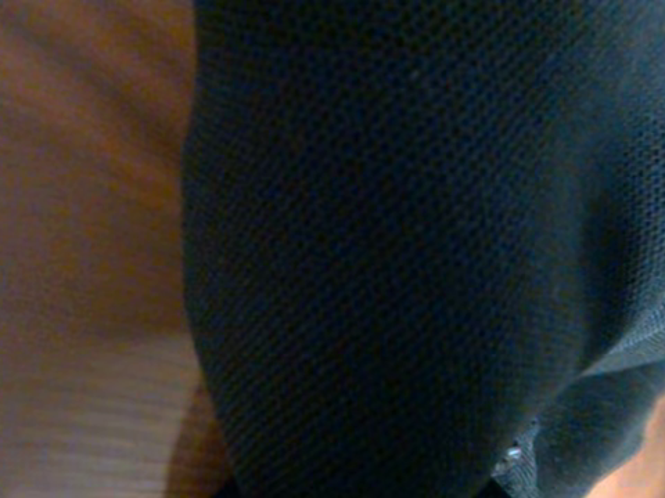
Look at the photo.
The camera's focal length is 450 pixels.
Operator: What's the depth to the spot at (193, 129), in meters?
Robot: Approximately 0.080 meters
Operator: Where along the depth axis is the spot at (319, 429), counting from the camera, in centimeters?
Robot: Approximately 6.8 centimeters
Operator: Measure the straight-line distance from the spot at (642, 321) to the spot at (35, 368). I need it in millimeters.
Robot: Approximately 113 millimeters
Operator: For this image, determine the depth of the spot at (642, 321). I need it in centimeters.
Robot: Approximately 8.3 centimeters
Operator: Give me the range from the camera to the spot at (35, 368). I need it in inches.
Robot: Approximately 3.3 inches
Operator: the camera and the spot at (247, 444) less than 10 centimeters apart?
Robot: Yes
